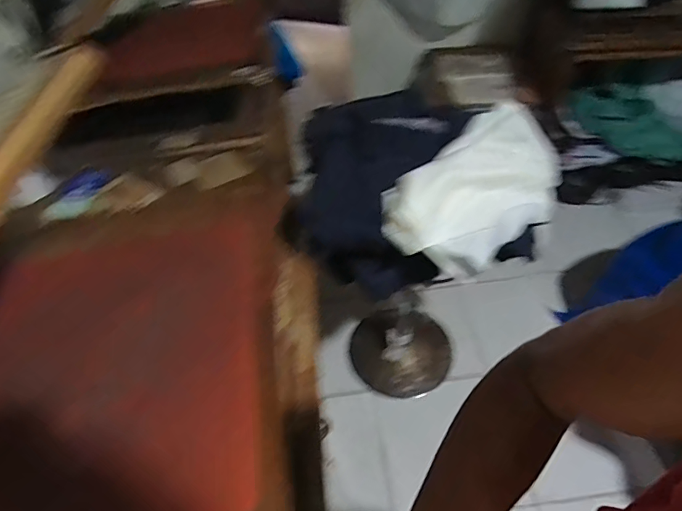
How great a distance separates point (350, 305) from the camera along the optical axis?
1691 millimetres

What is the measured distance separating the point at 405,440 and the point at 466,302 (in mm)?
545

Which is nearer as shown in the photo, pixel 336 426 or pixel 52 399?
pixel 52 399

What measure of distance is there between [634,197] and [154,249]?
219.7cm

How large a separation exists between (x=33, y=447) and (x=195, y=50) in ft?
3.984

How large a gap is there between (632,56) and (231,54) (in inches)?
54.31

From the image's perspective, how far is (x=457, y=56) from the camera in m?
2.463

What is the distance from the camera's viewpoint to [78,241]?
0.652m

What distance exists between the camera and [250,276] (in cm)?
58.0

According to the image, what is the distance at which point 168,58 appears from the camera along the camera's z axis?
4.337 ft

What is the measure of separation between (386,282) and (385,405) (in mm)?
760

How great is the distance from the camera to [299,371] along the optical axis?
0.727m

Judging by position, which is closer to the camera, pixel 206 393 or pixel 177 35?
pixel 206 393

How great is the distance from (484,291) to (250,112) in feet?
3.475

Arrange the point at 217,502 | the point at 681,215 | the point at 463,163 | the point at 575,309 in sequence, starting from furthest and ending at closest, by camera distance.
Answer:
the point at 681,215 → the point at 575,309 → the point at 463,163 → the point at 217,502

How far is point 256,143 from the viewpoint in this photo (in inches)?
41.87

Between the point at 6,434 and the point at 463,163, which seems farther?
the point at 463,163

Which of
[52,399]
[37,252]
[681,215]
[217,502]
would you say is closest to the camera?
[217,502]

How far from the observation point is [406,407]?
153.6 centimetres

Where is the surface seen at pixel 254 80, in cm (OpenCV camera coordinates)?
(-18.9, -38.3, 98.8)

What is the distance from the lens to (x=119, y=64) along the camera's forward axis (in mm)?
1292

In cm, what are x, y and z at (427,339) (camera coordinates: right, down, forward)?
(30.9, 30.2, 162.7)

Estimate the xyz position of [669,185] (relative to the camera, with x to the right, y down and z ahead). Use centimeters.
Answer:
(148.1, -31.5, 204.0)
